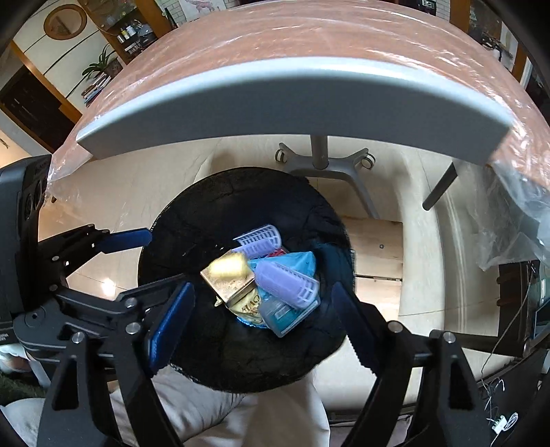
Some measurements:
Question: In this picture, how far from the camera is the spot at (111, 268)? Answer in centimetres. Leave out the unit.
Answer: 95.7

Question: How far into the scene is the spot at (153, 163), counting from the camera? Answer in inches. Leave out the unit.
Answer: 43.0

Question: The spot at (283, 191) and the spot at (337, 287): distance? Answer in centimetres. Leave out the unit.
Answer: 14.2

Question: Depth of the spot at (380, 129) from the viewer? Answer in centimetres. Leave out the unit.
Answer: 7.6

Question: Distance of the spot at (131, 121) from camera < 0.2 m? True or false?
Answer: true

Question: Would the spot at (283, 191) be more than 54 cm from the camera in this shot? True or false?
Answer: false

